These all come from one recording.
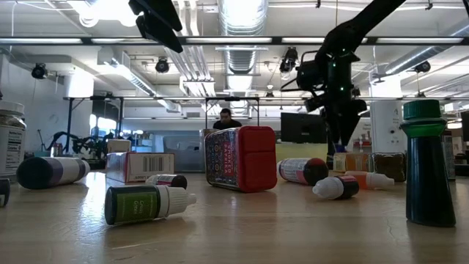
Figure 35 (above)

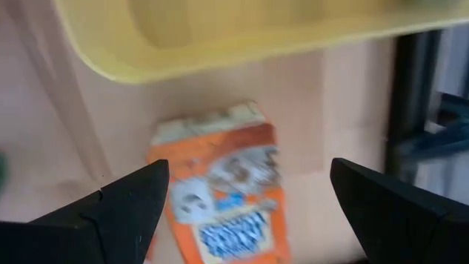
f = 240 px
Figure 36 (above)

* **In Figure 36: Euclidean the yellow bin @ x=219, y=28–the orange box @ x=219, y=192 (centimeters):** 10.0
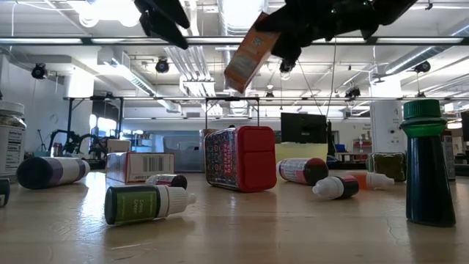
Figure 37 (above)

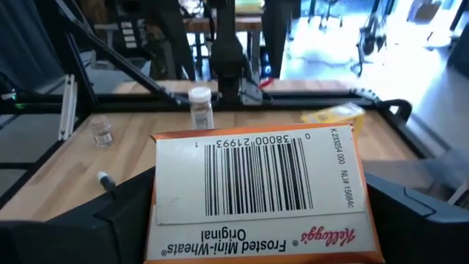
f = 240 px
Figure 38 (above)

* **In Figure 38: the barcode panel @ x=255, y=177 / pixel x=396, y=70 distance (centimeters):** 326.7
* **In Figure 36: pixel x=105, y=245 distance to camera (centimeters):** 6.2
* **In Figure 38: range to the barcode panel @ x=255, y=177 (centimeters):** 7.4
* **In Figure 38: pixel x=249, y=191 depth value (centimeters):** 7.2
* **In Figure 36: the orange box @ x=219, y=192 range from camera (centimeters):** 14.3
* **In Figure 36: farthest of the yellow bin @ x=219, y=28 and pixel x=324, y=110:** pixel x=324, y=110
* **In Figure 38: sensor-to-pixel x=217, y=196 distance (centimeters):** 7.3
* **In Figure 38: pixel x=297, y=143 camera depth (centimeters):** 7.6
